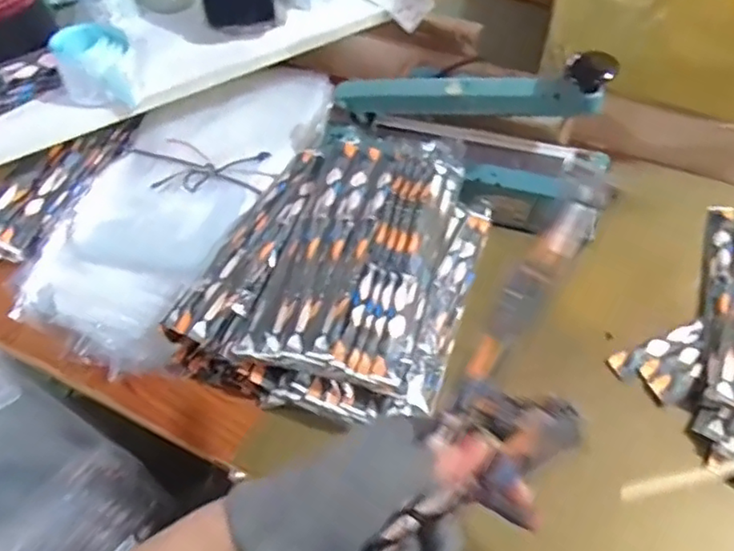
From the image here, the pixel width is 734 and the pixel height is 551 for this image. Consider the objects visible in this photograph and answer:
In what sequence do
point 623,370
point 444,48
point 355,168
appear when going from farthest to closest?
point 444,48 > point 355,168 > point 623,370

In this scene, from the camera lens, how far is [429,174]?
0.600 m

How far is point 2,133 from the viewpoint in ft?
2.154

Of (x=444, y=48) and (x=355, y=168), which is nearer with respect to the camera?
(x=355, y=168)

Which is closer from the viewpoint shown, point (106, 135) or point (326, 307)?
point (326, 307)

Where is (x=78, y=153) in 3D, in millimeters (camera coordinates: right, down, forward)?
(-319, -136, 699)

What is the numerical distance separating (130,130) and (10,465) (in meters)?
0.406

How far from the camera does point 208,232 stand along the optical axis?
25.36 inches

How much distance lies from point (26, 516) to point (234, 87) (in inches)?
22.19

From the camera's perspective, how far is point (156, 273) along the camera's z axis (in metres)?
0.633

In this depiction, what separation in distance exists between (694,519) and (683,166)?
0.402 m

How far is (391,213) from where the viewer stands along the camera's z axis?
576 millimetres

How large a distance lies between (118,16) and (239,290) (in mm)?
369

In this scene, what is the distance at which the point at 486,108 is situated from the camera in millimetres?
575

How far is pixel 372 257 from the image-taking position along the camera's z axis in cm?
55.4

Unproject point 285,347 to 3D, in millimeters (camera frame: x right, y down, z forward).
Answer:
(-68, 60, 526)

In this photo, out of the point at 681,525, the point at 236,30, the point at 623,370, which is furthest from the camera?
the point at 236,30

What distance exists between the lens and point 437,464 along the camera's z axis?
0.306m

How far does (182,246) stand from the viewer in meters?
0.636

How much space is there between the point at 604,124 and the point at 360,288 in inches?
15.31

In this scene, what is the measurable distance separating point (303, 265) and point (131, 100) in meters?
0.269

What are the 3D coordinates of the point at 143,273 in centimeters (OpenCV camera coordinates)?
(-22.4, -0.3, 63.5)

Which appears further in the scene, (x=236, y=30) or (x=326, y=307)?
(x=236, y=30)
